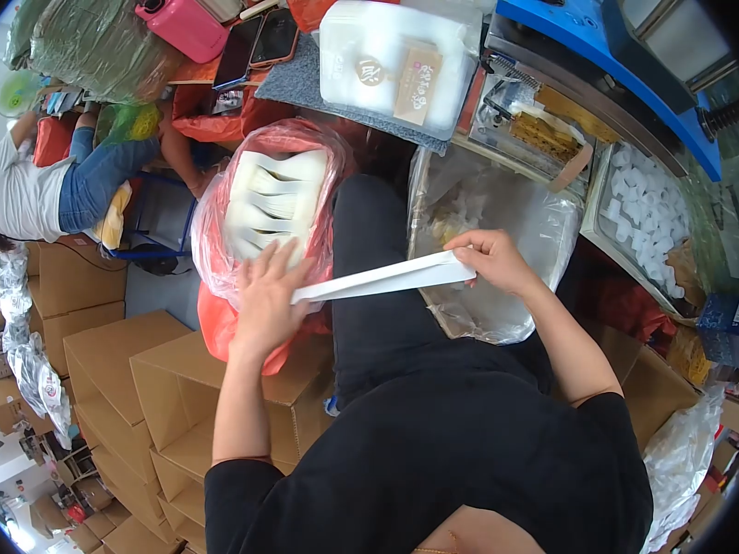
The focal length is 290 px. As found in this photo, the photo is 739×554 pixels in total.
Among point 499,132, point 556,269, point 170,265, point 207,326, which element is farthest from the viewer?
point 170,265

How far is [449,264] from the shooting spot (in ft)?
1.223

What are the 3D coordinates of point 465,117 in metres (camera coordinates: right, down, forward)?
(0.131, -0.212, 0.324)

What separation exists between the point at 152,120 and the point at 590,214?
885mm

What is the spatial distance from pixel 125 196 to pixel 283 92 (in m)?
0.746

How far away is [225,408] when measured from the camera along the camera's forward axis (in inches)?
11.68

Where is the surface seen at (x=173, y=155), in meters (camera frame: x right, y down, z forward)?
(-0.674, -0.423, 0.749)

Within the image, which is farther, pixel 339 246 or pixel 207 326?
pixel 207 326

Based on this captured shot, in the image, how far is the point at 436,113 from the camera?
0.996ft

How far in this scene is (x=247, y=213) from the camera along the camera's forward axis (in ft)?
1.588

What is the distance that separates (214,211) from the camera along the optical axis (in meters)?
0.464

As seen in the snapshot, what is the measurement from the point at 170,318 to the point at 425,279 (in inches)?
54.97

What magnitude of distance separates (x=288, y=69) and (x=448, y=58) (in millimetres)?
241

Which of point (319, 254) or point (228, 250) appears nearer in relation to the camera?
point (228, 250)

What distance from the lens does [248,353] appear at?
28.9cm

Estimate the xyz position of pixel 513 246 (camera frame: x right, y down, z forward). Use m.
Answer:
(0.181, -0.037, 0.323)

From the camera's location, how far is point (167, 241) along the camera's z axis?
1.161m

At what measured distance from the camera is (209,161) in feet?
3.602

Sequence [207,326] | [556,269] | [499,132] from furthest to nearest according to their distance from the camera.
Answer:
1. [207,326]
2. [556,269]
3. [499,132]

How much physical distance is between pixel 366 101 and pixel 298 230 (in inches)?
9.93

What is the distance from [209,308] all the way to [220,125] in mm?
497

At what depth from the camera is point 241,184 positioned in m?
0.477

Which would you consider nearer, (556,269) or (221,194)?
(556,269)
